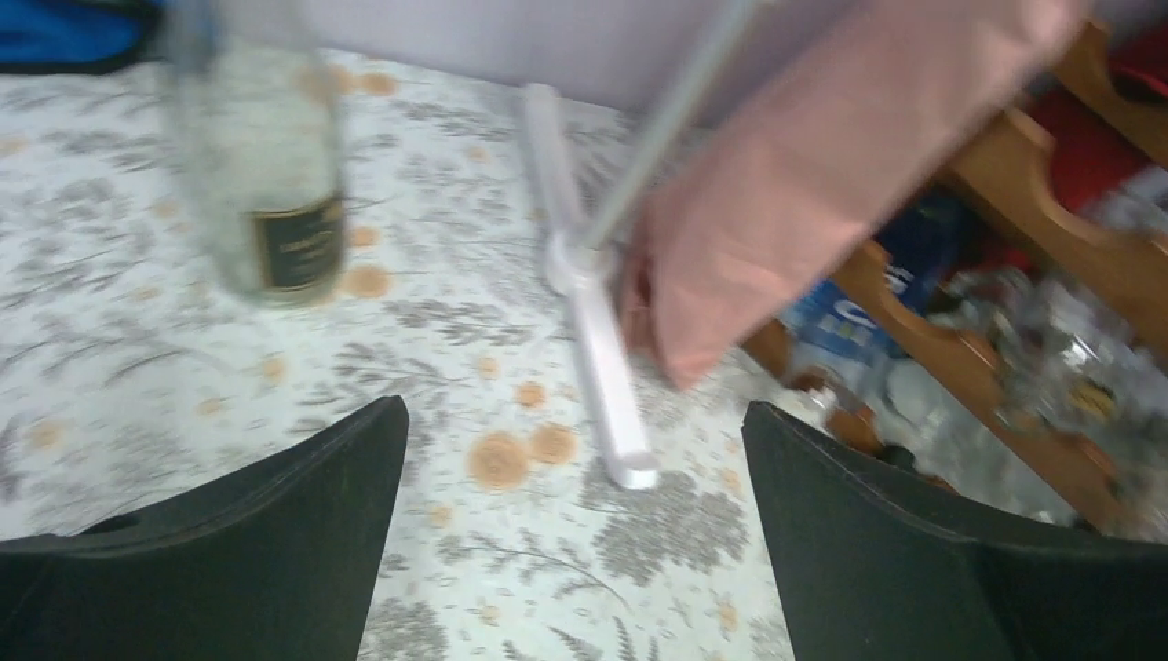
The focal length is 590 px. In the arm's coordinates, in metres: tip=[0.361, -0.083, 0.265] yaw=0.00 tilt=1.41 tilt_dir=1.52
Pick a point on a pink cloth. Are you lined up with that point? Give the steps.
Pink cloth: pixel (838, 141)
Going straight down, the gripper lands at: (444, 568)
Error right in the image ~ 0.127 m
Error up in the image ~ 0.156 m
Image right, in the arm's axes = (cos(yaw), sin(yaw)) = (cos(0.00), sin(0.00)) = (1.000, 0.000)
Image up, in the arm's axes = (-sin(yaw), cos(yaw)) = (0.000, 1.000)
Move = error right * image right + error up * image up = 0.127 * (1.000, 0.000) + 0.156 * (0.000, 1.000) = (0.127, 0.156) m
New position = tip + move = (0.361, -0.083) + (0.127, 0.156) = (0.488, 0.073) m
Length of the move = sqrt(0.127**2 + 0.156**2) = 0.201 m
Lined up (within 0.02 m)? 0.201 >= 0.02, so no
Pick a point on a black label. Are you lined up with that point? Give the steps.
Black label: pixel (298, 234)
Going straight down, the gripper lands at: (444, 568)
Error right in the image ~ -0.112 m
Error up in the image ~ 0.155 m
Image right, in the arm's axes = (cos(yaw), sin(yaw)) = (cos(0.00), sin(0.00)) = (1.000, 0.000)
Image up, in the arm's axes = (-sin(yaw), cos(yaw)) = (0.000, 1.000)
Move = error right * image right + error up * image up = -0.112 * (1.000, 0.000) + 0.155 * (0.000, 1.000) = (-0.112, 0.155) m
New position = tip + move = (0.361, -0.083) + (-0.112, 0.155) = (0.249, 0.072) m
Length of the move = sqrt((-0.112)**2 + 0.155**2) = 0.191 m
Lined up (within 0.02 m)? 0.191 >= 0.02, so no
